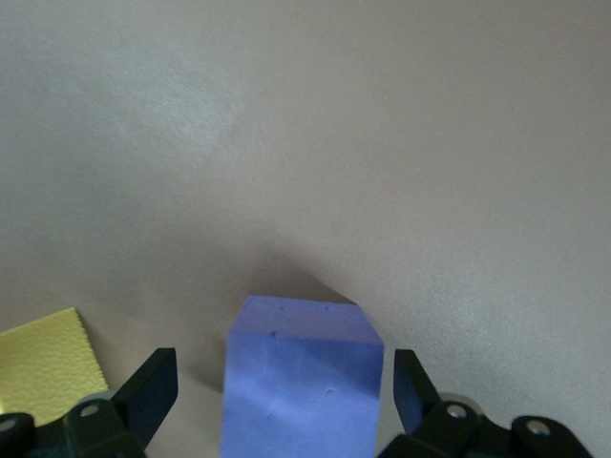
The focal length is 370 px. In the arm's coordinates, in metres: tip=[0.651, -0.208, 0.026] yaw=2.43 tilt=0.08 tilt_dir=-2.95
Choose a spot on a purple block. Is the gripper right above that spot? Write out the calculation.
Purple block: pixel (300, 381)
Spot straight below the gripper: (285, 372)
Gap right in the image ~ 0.006 m
Gap up in the image ~ 0.007 m (measured in the arm's xy plane; from this camera angle, the point appears below the landing spot)
Image right, in the arm's axes = (cos(yaw), sin(yaw)) = (cos(2.43), sin(2.43)) = (-0.757, 0.653)
Image up, in the arm's axes = (-sin(yaw), cos(yaw)) = (-0.653, -0.757)
Move = gap right * image right + gap up * image up = 0.006 * (-0.757, 0.653) + 0.007 * (-0.653, -0.757) = (-0.009, -0.001) m
Target = tip + move = (0.651, -0.208) + (-0.009, -0.001) = (0.642, -0.209) m
Length of the move = sqrt((-0.009)**2 + (-0.001)**2) = 0.009 m
Lined up (within 0.02 m)? 0.009 < 0.02, so yes
